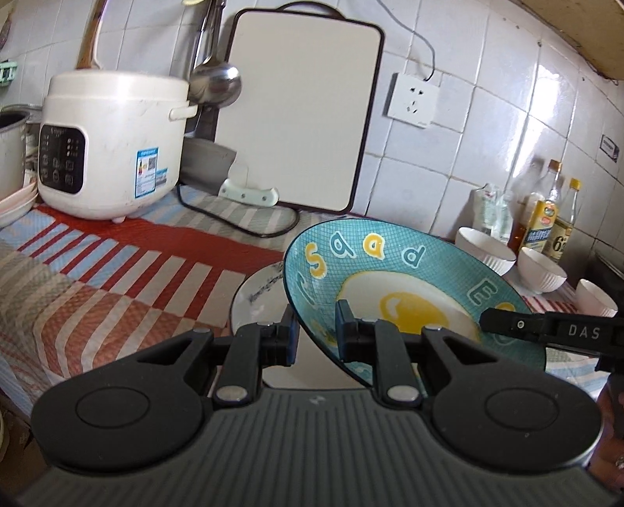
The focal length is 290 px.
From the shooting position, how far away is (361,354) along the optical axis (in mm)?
107

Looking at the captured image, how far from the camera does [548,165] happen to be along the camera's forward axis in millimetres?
506

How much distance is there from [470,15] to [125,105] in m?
0.632

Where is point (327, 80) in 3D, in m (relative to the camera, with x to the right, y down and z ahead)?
(0.026, -0.300, 0.443)

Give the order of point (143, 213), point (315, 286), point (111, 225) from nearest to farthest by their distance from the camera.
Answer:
1. point (315, 286)
2. point (111, 225)
3. point (143, 213)

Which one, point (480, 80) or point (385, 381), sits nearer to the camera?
point (385, 381)

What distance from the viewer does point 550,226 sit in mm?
505

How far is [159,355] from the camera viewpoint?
7.8 cm

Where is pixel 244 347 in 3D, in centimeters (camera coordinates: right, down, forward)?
(-2.0, 2.9, 8.4)

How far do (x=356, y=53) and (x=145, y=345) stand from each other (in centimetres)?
52.4

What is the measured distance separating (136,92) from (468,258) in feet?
1.373

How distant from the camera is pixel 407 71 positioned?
1.473 ft

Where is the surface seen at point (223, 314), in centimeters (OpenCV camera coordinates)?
(-8.3, 5.9, 26.5)

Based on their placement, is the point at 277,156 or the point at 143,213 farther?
the point at 277,156

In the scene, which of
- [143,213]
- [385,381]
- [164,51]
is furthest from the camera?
[164,51]

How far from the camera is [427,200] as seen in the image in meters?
0.570

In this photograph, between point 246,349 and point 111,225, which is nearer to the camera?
point 246,349

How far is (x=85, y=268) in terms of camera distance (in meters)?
0.257

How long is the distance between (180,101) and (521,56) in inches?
26.98

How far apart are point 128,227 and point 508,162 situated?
28.67 inches

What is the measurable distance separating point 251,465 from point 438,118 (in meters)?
0.596

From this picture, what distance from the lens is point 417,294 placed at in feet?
0.735

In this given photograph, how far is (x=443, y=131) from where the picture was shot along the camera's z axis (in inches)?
19.69
